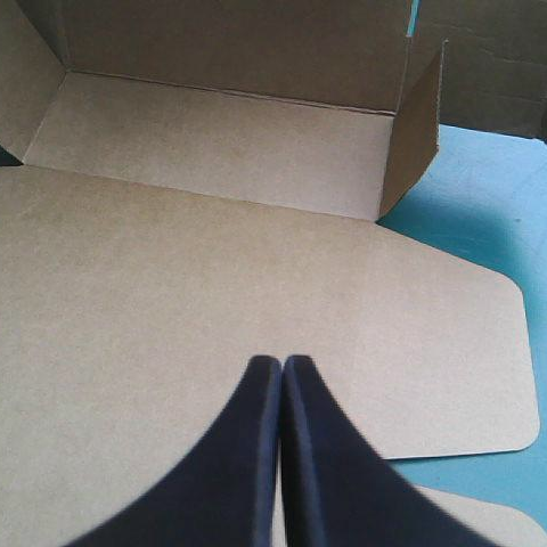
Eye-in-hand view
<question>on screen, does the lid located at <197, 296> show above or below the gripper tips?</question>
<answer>In the photo, the lid located at <197, 296> is above the gripper tips.</answer>
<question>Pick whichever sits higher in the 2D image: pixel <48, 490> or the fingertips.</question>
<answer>The fingertips are higher in the 2D image.</answer>
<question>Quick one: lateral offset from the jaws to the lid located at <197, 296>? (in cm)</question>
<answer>4.9 cm to the left or so.</answer>
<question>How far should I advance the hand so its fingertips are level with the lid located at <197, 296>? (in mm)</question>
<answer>210 mm in the pointing direction.</answer>
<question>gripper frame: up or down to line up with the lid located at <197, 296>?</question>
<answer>Move the gripper down.</answer>
